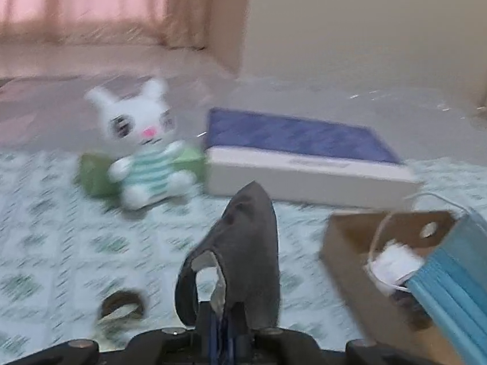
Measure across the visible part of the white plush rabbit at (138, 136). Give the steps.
Actual size ≈ 15.3 cm
Opposite edges: (127, 98), (158, 200)
Apparent size = √((158 − 127)² + (200 − 98)²) = 107 px
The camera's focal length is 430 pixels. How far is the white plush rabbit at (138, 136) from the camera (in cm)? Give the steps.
Distance = focal length × actual size / apparent size = 430 × 15.3 / 107 = 61.5 cm
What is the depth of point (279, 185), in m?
0.66
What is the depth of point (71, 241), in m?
0.51
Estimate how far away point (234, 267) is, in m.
0.13
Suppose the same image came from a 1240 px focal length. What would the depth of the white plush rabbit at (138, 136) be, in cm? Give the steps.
Distance = focal length × actual size / apparent size = 1240 × 15.3 / 107 = 177.3 cm
